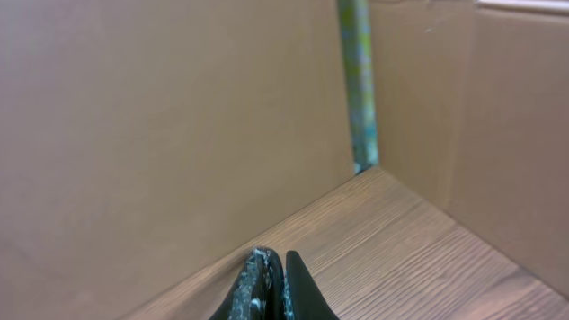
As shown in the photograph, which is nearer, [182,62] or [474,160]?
[182,62]

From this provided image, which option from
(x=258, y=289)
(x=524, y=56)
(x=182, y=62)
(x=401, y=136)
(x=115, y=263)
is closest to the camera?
(x=258, y=289)

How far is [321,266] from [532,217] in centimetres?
38.2

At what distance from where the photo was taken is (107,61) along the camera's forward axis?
411mm

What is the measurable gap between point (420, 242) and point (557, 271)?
0.692 feet

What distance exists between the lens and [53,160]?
1.436 ft

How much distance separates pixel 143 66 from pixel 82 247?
35.2 centimetres

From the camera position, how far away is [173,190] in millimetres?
559

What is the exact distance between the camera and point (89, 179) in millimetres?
475

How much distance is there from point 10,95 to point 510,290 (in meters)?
0.829

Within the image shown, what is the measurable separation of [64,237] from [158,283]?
9.02 inches

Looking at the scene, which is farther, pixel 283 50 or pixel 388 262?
pixel 388 262

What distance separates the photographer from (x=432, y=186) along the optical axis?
63.9 cm

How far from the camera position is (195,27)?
44.1 centimetres

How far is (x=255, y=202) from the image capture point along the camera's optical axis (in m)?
0.674

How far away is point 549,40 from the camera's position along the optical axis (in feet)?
1.068

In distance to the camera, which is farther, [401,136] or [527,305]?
[401,136]

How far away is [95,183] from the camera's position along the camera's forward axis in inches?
19.06

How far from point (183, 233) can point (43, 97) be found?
1.147ft

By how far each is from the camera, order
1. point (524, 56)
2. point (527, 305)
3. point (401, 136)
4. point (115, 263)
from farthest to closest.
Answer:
point (401, 136) > point (115, 263) > point (527, 305) > point (524, 56)

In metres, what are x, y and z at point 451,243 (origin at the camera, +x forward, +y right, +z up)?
(0.597, 0.343, -0.170)

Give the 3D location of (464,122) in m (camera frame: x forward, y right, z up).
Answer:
(0.481, 0.298, 0.062)

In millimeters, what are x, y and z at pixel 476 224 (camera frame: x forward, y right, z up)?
(575, 380, -127)
